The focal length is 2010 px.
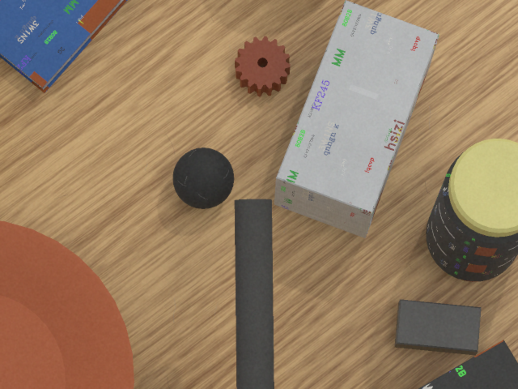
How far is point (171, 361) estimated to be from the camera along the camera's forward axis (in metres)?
1.292

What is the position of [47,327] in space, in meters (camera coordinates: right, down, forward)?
(-0.136, 0.086, 1.292)

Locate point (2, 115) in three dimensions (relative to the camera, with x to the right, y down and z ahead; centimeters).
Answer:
(-16.9, -5.2, 133.0)

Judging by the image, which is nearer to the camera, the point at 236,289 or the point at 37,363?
the point at 236,289

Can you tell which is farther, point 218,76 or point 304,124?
point 218,76

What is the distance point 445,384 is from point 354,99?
0.203 meters

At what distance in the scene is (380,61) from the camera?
1.265 metres

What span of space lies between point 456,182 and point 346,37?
0.145 meters

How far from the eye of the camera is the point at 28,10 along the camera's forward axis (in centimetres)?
133.2

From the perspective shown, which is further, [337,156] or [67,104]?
[67,104]

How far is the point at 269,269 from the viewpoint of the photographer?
1171 mm

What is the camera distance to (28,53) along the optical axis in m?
1.325

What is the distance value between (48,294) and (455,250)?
26.4 centimetres

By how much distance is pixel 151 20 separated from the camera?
1.346 m

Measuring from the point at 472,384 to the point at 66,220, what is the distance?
1.009ft

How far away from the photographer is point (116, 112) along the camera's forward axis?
4.366 ft

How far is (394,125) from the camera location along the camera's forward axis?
125.6 centimetres
